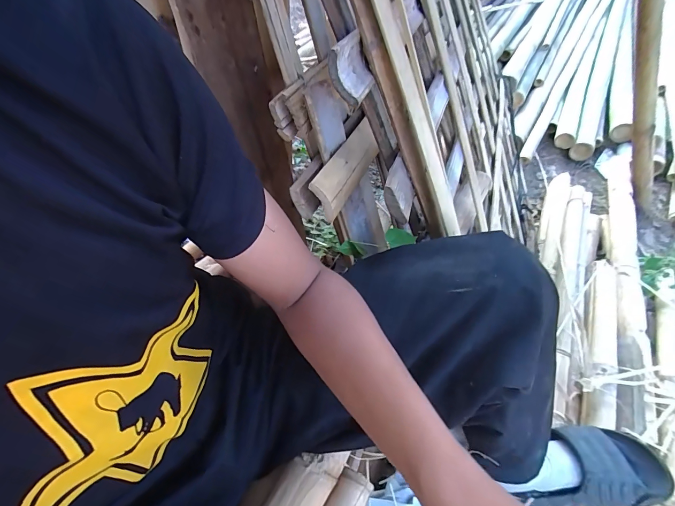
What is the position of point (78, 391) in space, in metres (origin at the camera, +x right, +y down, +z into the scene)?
(-0.150, 0.081, 0.199)

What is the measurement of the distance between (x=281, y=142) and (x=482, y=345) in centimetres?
38.6

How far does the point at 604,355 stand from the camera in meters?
0.787

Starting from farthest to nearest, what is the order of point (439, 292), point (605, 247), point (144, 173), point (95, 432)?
point (605, 247) → point (439, 292) → point (95, 432) → point (144, 173)

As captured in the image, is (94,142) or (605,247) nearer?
(94,142)

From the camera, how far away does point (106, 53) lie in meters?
0.158

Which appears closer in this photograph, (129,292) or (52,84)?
(52,84)

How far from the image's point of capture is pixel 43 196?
0.152 metres

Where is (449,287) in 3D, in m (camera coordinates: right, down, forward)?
(0.108, 0.033, 0.332)

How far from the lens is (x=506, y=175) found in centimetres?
100.6

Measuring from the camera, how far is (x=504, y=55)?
1.854 meters

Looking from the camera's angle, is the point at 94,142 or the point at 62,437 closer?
the point at 94,142

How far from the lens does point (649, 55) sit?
1.010 m

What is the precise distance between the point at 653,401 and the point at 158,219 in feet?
3.386

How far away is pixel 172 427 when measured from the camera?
28.1cm

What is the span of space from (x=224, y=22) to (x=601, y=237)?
55.30 inches

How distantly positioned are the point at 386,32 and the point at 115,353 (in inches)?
13.45

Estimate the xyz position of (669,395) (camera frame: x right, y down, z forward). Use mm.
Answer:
(748, 321, 773)

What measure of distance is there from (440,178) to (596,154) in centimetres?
164.8

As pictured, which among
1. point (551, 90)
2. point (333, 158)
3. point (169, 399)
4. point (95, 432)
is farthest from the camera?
point (551, 90)

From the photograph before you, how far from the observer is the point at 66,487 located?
0.693 feet

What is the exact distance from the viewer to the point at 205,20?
38.8cm

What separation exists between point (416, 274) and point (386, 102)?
18.3 centimetres
